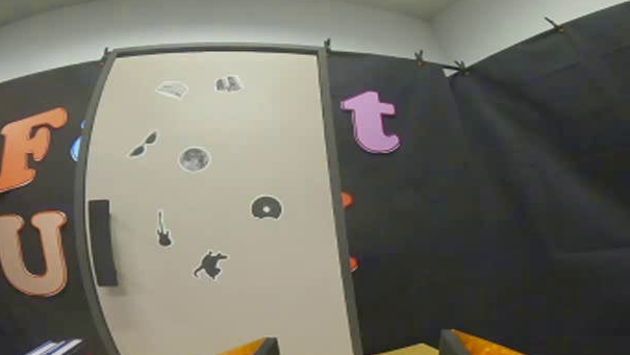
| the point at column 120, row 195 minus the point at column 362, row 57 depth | -850mm. |
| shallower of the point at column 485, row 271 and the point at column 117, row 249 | The point at column 117, row 249. |
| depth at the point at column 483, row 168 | 1222mm. |
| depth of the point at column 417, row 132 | 1236mm. |
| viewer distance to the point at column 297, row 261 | 491mm. |
